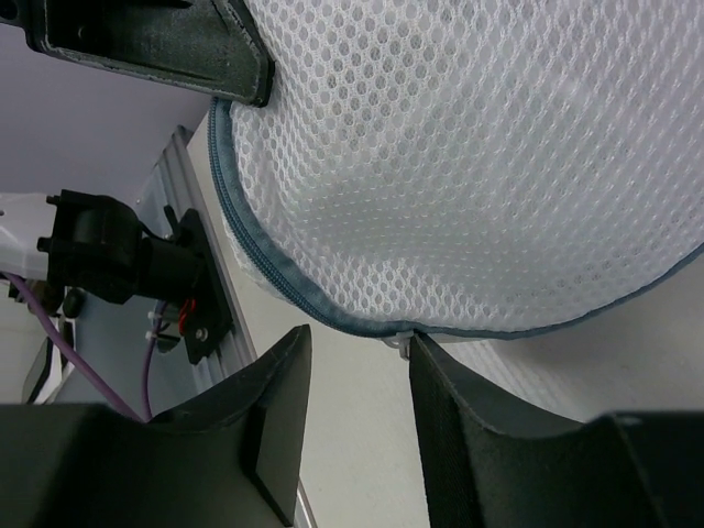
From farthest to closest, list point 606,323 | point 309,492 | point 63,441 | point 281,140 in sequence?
point 309,492, point 606,323, point 281,140, point 63,441

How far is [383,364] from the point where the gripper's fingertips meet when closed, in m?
0.15

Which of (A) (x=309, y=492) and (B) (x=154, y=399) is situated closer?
(A) (x=309, y=492)

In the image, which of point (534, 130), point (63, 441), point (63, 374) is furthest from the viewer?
point (63, 374)

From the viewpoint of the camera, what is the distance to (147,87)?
0.61m

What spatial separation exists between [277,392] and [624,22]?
0.360ft

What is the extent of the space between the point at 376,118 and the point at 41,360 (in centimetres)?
89.9

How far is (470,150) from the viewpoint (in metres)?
0.11

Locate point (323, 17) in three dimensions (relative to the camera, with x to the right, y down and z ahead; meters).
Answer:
(-0.009, -0.062, 0.105)

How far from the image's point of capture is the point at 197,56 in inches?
4.99

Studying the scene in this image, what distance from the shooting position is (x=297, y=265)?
0.458 ft

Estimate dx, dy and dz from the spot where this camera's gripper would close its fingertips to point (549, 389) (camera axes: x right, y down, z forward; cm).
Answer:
(9.6, 4.2, 6.7)

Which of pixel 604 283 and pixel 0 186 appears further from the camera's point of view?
pixel 0 186

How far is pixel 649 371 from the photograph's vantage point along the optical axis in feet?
0.62

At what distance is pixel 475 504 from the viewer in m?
0.06

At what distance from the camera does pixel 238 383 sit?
0.09 meters

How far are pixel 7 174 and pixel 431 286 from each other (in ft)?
2.35

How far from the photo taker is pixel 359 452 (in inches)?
11.35

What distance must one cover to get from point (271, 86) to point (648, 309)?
187 mm

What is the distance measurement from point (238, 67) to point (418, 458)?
22.9 centimetres

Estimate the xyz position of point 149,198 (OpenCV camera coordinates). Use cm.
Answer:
(-33.0, -11.3, 67.0)

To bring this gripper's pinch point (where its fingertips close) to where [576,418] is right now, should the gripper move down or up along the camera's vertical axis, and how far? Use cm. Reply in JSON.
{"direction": "down", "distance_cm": 5.2}

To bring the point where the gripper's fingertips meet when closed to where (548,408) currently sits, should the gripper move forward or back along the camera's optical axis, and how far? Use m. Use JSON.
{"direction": "forward", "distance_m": 0.065}

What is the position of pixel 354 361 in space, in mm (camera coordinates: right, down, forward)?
(-4, 65, 310)

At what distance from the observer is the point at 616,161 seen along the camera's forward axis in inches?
4.13

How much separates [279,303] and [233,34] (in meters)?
0.28
